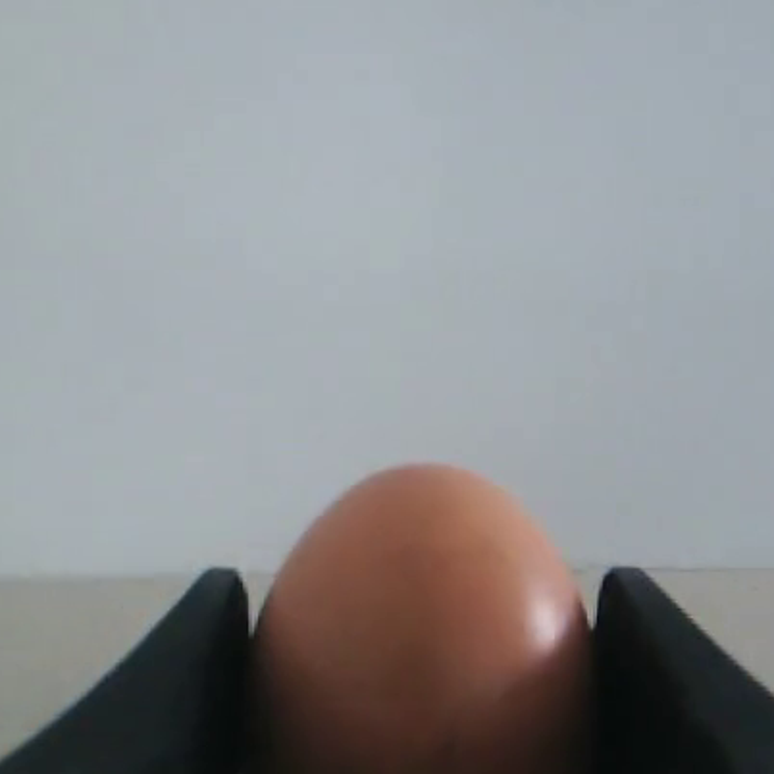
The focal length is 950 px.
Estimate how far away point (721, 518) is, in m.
0.576
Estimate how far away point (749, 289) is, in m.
0.503
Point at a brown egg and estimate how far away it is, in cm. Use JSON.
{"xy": [420, 746], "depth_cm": 9.0}
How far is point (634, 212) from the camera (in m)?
0.473
